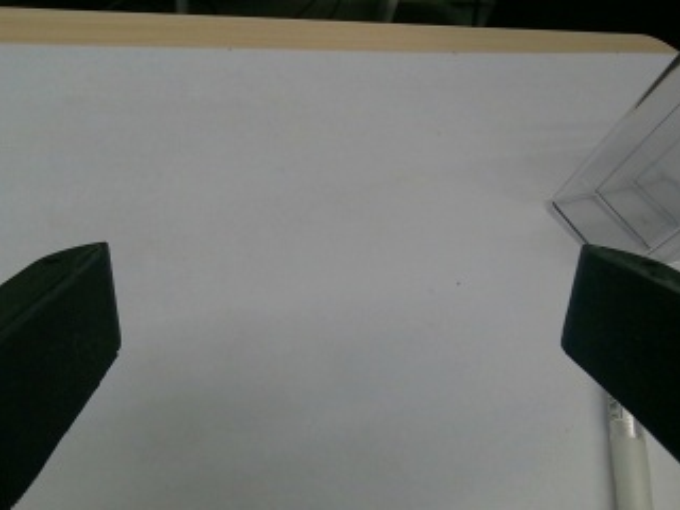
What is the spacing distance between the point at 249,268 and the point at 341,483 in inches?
3.83

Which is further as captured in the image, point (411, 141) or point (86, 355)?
point (411, 141)

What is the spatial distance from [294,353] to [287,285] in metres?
0.034

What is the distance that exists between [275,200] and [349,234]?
43 mm

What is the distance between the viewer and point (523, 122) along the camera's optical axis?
35.9 centimetres

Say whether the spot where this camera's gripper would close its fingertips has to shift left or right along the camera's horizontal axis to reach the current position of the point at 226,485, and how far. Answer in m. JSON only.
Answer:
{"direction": "left", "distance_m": 0.041}

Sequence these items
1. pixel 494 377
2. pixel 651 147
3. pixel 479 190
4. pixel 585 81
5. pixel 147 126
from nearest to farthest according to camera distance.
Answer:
pixel 494 377 → pixel 651 147 → pixel 147 126 → pixel 479 190 → pixel 585 81

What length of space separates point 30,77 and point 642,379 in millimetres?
318

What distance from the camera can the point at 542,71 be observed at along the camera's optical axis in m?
0.430

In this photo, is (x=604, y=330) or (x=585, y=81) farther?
(x=585, y=81)

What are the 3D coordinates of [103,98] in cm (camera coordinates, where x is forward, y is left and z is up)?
(26.1, 13.9, 9.2)

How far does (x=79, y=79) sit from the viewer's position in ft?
0.876

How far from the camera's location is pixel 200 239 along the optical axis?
21.3cm

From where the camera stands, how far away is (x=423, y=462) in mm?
173

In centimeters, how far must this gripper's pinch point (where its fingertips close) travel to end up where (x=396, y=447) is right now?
9.5

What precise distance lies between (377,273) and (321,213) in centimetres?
4.4

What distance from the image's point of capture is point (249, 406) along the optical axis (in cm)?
17.0

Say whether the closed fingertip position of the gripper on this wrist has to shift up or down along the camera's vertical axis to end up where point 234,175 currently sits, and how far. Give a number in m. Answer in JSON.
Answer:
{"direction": "up", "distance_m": 0.045}

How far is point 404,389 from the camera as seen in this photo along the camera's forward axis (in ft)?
0.623

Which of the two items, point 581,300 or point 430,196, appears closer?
point 581,300

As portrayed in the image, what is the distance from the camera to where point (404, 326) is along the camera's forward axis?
21.0 cm

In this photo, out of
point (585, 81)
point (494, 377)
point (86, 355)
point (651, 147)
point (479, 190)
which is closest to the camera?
point (86, 355)

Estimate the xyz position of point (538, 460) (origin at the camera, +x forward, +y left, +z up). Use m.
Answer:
(0.185, -0.077, -0.080)

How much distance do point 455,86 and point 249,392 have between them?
0.301 meters

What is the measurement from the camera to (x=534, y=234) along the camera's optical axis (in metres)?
0.274

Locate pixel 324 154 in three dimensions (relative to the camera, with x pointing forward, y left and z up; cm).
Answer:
(27.6, 1.0, 6.0)

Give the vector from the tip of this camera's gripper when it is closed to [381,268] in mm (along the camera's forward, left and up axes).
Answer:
(117, -17, -5)
